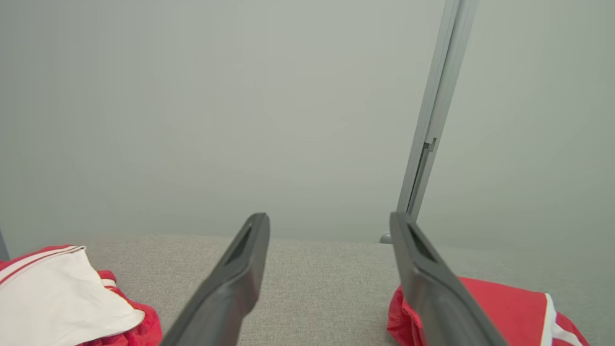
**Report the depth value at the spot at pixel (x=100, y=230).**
~72.7 centimetres

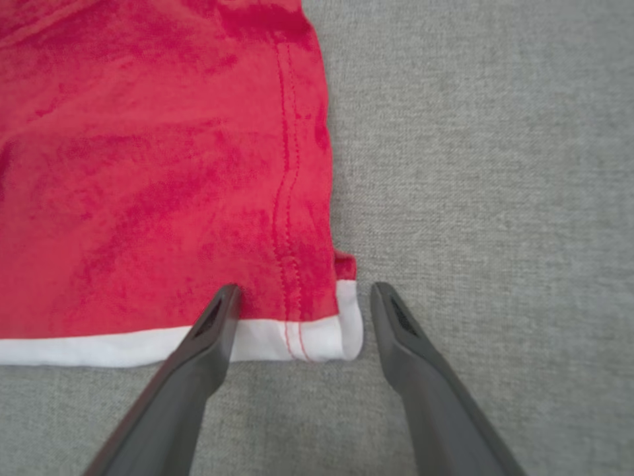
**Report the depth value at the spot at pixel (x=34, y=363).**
~11.1 centimetres

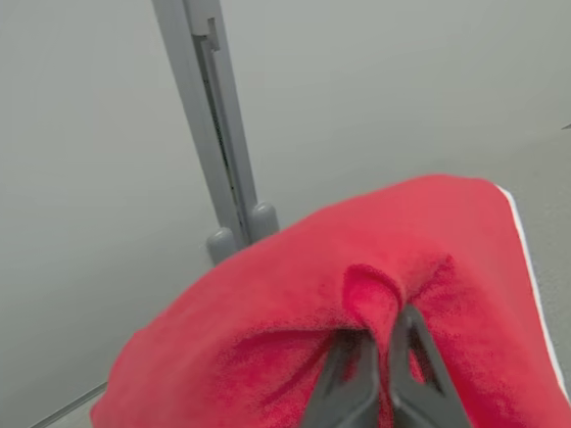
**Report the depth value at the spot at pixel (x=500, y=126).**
~96.3 centimetres

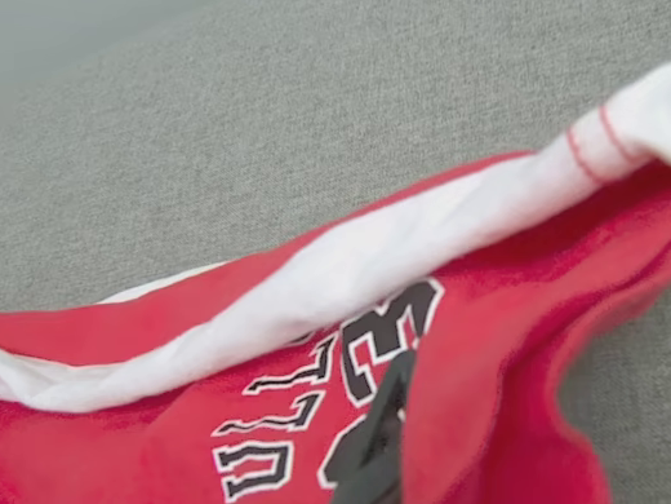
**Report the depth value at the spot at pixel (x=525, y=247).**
~10.2 centimetres

